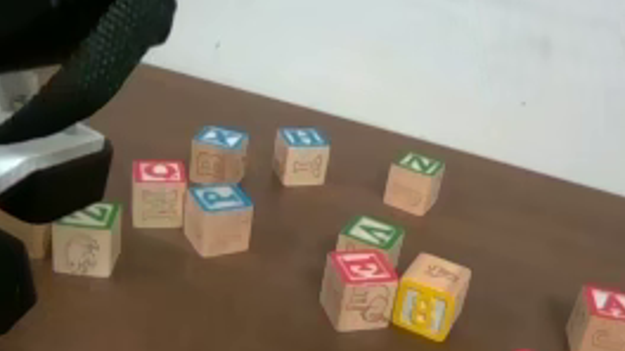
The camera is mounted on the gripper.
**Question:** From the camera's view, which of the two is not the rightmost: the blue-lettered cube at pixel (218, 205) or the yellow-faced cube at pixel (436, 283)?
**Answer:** the blue-lettered cube

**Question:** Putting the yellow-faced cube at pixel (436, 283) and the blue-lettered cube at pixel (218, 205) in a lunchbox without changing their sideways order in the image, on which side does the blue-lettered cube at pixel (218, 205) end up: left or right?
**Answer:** left

